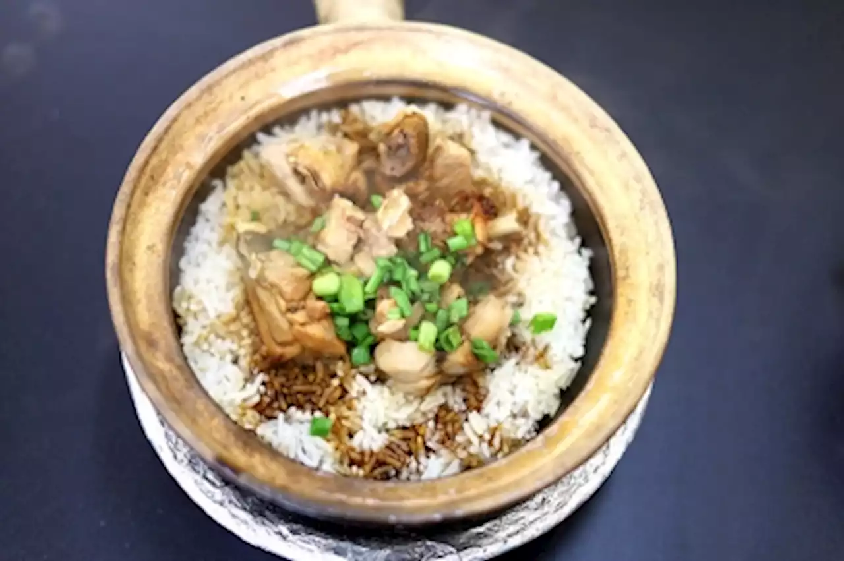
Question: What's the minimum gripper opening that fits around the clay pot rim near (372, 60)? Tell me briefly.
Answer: Maybe 7.3 in.

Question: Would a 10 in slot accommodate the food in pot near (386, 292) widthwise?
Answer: yes

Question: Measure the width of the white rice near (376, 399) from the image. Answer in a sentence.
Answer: That'd be about 5.6 in.

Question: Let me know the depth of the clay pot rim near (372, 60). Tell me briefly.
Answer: About 21.9 in from the camera.

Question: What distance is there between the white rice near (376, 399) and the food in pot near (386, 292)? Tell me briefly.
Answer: Roughly 1.5 in in a straight line.

